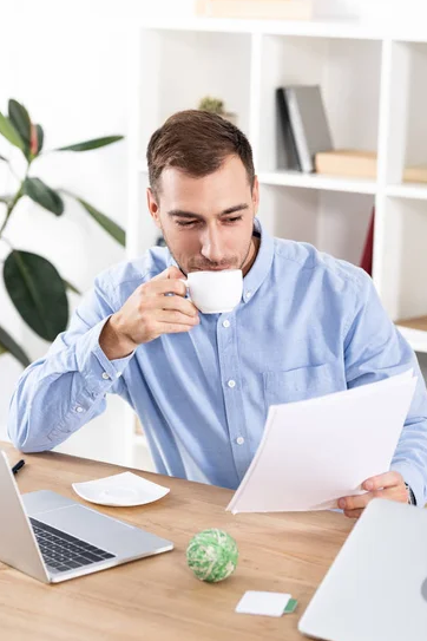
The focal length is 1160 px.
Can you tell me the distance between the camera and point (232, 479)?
208 cm

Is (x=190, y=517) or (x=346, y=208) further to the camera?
(x=346, y=208)

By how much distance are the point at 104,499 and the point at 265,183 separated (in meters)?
1.63

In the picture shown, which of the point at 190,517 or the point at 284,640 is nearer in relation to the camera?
the point at 284,640

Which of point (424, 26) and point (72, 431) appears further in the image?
point (424, 26)

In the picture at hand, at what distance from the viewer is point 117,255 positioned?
382cm

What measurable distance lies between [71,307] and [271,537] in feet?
7.76

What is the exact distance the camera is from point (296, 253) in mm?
2124

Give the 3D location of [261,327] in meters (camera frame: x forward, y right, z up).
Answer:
(2.07, 0.09, -0.01)

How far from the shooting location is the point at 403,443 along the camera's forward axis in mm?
1909

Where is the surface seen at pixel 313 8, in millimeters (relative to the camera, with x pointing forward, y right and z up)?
(3327, 286, 895)

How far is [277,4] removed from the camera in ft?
10.2

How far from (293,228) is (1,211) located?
108 centimetres

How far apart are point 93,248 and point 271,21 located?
42.8 inches

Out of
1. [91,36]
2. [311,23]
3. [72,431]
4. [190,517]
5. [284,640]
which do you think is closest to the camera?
[284,640]

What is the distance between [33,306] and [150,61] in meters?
0.78

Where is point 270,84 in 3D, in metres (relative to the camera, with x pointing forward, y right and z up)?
(3.17, 0.16, 0.65)

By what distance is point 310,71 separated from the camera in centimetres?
334

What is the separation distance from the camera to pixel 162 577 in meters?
1.50

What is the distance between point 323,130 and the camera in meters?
3.30

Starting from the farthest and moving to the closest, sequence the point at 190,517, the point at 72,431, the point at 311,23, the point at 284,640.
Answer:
the point at 311,23 > the point at 72,431 > the point at 190,517 > the point at 284,640

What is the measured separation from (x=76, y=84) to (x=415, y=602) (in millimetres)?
2731

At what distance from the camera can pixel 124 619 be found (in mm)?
1389
